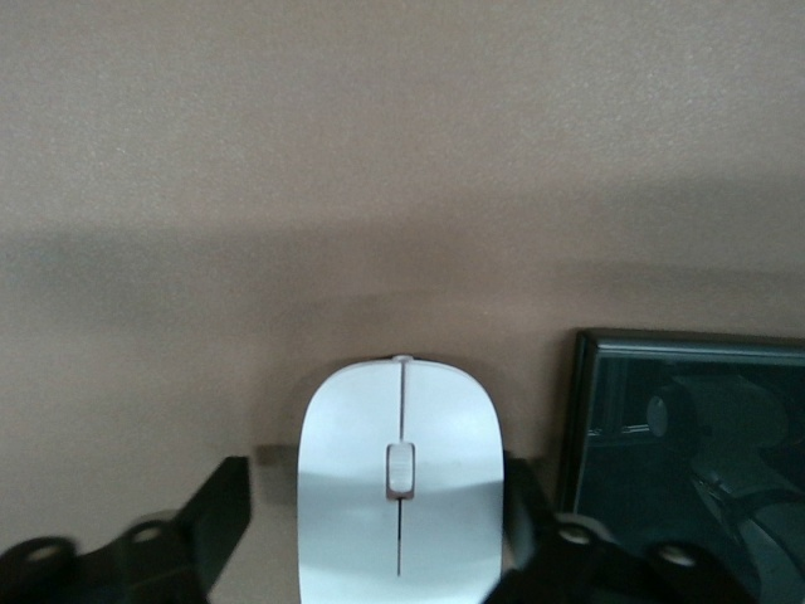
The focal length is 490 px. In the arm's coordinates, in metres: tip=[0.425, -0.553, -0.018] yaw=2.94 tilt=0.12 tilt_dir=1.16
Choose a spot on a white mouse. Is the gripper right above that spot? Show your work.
White mouse: at (400, 483)
Going straight down, the gripper lands at: (375, 491)
Error right in the image ≈ 0.010 m
Error up in the image ≈ 0.024 m
Image right, in the arm's axes = (cos(yaw), sin(yaw)) = (cos(2.94), sin(2.94)) = (-0.980, 0.200)
Image up, in the arm's axes = (-sin(yaw), cos(yaw)) = (-0.200, -0.980)
Move = error right · image right + error up · image up = 0.010 · (-0.980, 0.200) + 0.024 · (-0.200, -0.980) = (-0.015, -0.022) m
Target = tip + move = (0.425, -0.553) + (-0.015, -0.022) = (0.410, -0.575) m
Distance to move = √((-0.015)² + (-0.022)²) = 0.027 m
Lined up (within 0.02 m)? 0.027 ≥ 0.02, so no
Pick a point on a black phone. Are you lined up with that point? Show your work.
Black phone: at (686, 467)
Going straight down, the gripper lands at: (375, 491)
Error right in the image ≈ 0.087 m
Error up in the image ≈ 0.024 m
Image right, in the arm's axes = (cos(yaw), sin(yaw)) = (cos(2.94), sin(2.94)) = (-0.980, 0.200)
Image up, in the arm's axes = (-sin(yaw), cos(yaw)) = (-0.200, -0.980)
Move = error right · image right + error up · image up = 0.087 · (-0.980, 0.200) + 0.024 · (-0.200, -0.980) = (-0.090, -0.006) m
Target = tip + move = (0.425, -0.553) + (-0.090, -0.006) = (0.335, -0.559) m
Distance to move = √((-0.090)² + (-0.006)²) = 0.090 m
Lined up (within 0.02 m)? 0.090 ≥ 0.02, so no
